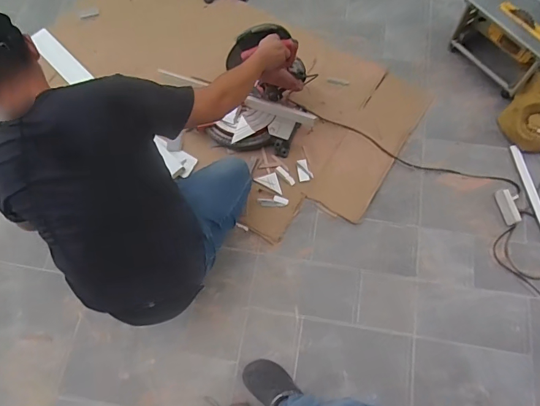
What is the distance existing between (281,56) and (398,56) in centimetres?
67.3

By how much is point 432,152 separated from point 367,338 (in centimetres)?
73.8

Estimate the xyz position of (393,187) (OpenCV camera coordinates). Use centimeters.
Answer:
(47.4, -6.0, 154.6)

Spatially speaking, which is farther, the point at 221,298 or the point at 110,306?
the point at 221,298

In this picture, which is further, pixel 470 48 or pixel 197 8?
pixel 197 8

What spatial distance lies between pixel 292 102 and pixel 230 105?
0.576m

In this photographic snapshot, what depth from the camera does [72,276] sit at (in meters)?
1.085

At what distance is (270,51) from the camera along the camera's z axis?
1.234 metres

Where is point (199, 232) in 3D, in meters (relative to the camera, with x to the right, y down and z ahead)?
(-0.205, 0.085, 1.182)

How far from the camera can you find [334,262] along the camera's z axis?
149.9 centimetres

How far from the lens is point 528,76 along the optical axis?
4.783ft

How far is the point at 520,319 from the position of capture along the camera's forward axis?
4.627 feet

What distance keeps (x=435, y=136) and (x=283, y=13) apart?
2.928ft

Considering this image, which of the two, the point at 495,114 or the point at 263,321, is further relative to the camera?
the point at 495,114

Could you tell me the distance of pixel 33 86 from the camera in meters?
1.002

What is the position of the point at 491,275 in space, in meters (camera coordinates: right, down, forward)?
(0.804, 0.263, 1.461)

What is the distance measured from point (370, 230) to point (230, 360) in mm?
687

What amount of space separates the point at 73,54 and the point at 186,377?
1.495 meters

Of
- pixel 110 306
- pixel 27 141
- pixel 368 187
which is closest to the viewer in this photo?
pixel 27 141

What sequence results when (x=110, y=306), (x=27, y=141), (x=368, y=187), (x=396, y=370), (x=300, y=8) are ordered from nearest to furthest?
(x=27, y=141)
(x=110, y=306)
(x=396, y=370)
(x=368, y=187)
(x=300, y=8)

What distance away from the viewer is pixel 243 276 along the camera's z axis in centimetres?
143.2

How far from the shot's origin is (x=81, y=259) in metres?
1.036

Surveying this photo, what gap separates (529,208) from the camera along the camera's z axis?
150.0cm
